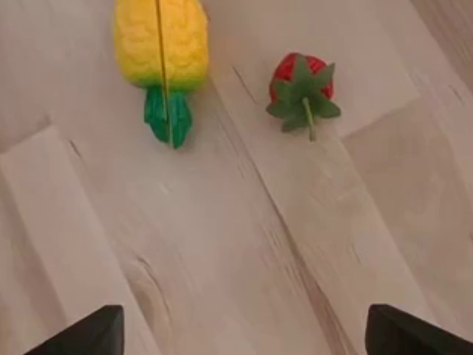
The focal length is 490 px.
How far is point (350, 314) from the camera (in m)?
0.258
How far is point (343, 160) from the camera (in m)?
0.262
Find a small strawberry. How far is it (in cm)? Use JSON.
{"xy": [303, 85], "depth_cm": 23.7}
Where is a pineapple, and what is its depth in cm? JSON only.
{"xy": [147, 61], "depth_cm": 23.8}
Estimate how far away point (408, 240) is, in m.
0.255
